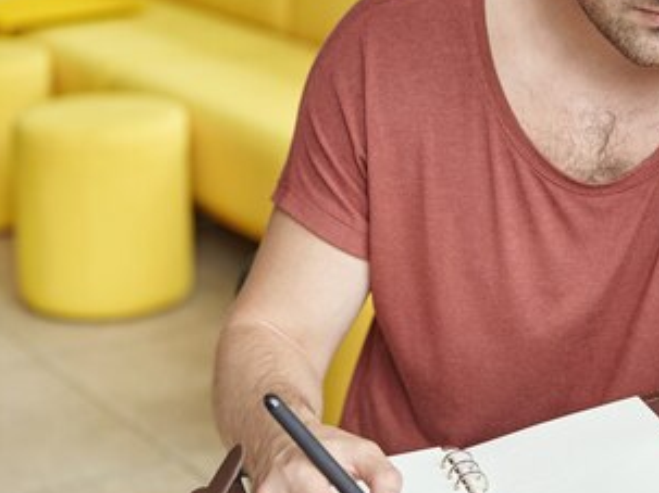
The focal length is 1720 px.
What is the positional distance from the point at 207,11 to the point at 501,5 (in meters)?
3.83

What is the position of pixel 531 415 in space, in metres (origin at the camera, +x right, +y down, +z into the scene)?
(0.20, 0.17, 1.68)

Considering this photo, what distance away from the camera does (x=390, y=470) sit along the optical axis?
129 centimetres

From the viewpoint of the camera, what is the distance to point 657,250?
5.23ft

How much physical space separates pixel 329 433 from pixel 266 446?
78 millimetres

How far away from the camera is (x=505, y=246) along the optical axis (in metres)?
1.61

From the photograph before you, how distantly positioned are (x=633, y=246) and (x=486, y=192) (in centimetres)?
15

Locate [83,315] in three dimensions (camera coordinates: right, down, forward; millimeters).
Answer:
(-564, 159, 4039)

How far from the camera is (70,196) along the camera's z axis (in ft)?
13.1

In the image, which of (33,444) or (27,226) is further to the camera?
(27,226)

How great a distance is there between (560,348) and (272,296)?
0.28 meters

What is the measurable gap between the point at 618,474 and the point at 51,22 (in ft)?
13.8

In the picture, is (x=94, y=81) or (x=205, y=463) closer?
(x=205, y=463)

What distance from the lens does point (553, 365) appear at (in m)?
1.64

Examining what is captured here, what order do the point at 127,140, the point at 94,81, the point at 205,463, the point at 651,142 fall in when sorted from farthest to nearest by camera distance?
the point at 94,81, the point at 127,140, the point at 205,463, the point at 651,142

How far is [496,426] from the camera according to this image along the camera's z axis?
66.4 inches

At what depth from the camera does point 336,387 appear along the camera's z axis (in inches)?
128

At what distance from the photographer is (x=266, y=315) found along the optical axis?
1640mm

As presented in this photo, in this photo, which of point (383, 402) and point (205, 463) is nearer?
point (383, 402)

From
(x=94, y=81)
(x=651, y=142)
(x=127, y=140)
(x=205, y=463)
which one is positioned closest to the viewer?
(x=651, y=142)

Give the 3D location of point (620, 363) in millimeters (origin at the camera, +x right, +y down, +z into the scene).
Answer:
(276, 112, 1625)

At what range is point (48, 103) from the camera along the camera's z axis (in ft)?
14.0

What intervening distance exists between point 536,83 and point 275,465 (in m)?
0.52
